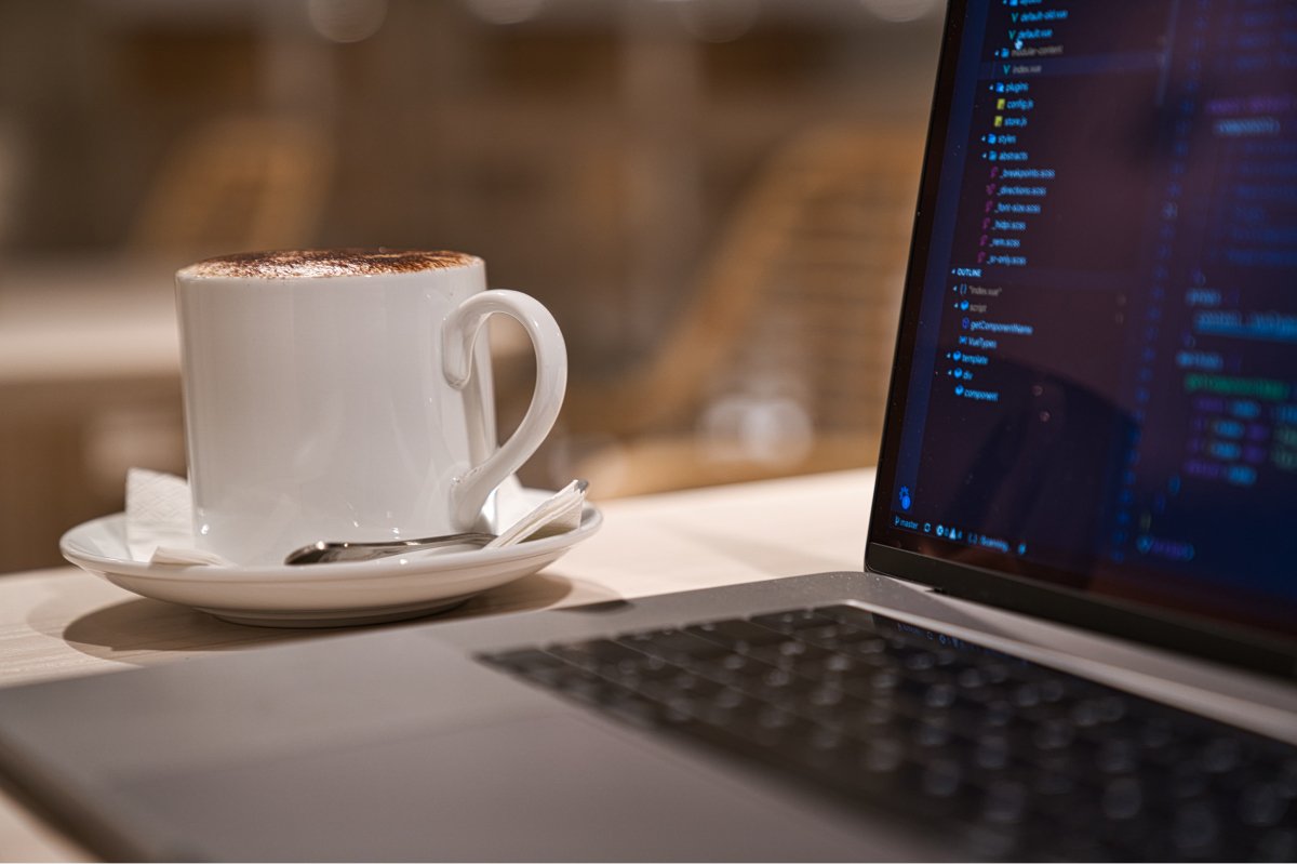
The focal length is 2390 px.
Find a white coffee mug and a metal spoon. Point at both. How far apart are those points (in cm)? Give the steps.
White coffee mug: pixel (348, 398), depth ≈ 68.5 cm
Metal spoon: pixel (380, 547), depth ≈ 68.3 cm
Difference across the image ≈ 4.4 cm
Depth difference = 68.5 − 68.3 = 0.2 cm
Distance = √(difference across the image² + depth difference²) = √(4.4² + 0.2²) = 4.4 cm
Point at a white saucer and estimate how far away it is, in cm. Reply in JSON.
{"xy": [319, 583], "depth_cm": 64.8}
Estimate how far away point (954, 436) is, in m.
0.650
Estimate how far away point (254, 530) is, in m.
0.690
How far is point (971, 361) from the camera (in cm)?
64.9
